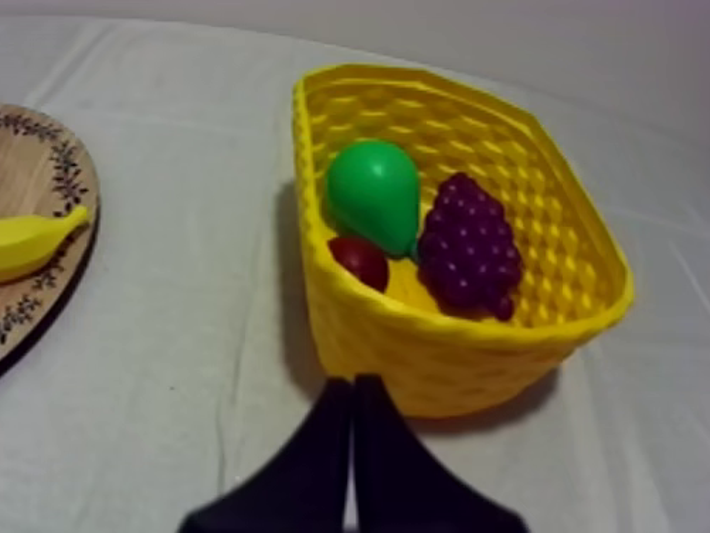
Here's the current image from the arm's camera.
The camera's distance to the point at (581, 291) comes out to 306mm.
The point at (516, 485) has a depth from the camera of 281mm.
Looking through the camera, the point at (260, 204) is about 385mm away.
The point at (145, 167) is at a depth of 386mm.
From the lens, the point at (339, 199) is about 349mm away.
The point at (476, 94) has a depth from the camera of 368mm.
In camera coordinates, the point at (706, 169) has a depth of 634mm.
